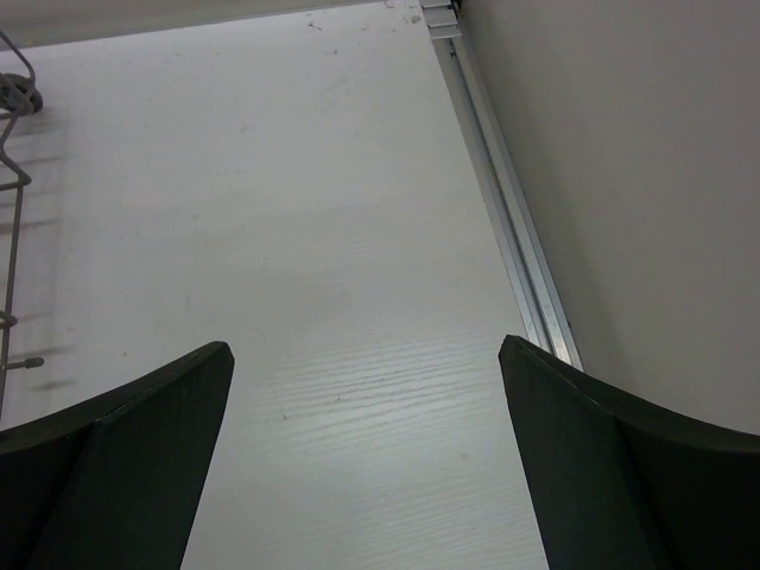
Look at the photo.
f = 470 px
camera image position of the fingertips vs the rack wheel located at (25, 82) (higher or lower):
lower
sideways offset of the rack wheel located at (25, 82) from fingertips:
29.1 cm left
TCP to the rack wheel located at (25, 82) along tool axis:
30.1 cm
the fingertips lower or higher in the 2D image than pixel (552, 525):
higher
